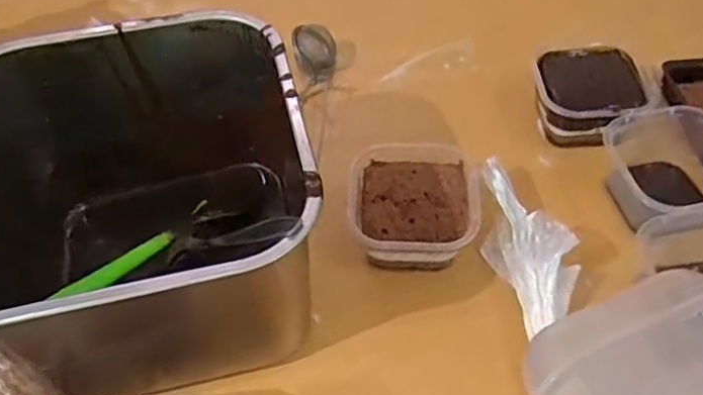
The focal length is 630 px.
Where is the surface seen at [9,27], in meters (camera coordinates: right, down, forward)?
(-0.300, -0.149, 0.554)

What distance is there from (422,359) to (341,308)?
0.190 ft

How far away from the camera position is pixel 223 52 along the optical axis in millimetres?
368

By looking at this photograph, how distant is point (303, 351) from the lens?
37.0cm

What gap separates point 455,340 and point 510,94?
0.22 meters

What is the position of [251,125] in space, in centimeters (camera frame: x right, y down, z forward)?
(-6.1, -4.4, 38.3)

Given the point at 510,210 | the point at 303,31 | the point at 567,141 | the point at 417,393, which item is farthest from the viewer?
the point at 303,31

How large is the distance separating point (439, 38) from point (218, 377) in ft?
1.09

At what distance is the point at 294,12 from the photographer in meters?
0.57

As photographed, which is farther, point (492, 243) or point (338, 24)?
point (338, 24)

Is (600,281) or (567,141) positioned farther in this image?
(567,141)

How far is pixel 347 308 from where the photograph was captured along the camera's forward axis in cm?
38.6

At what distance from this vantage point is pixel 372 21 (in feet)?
1.83

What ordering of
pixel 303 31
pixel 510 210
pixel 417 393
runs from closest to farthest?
1. pixel 417 393
2. pixel 510 210
3. pixel 303 31

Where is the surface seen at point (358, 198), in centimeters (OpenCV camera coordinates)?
(0.4, 0.1, 38.8)

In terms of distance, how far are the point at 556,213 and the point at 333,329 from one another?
17.0 cm

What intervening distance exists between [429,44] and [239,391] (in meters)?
0.32

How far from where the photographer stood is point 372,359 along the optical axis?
36.6cm

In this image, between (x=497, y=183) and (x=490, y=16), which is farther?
(x=490, y=16)

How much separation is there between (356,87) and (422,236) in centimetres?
17.6

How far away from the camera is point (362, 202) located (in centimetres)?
38.8

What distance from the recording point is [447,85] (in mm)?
505

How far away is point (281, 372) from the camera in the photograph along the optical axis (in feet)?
1.19
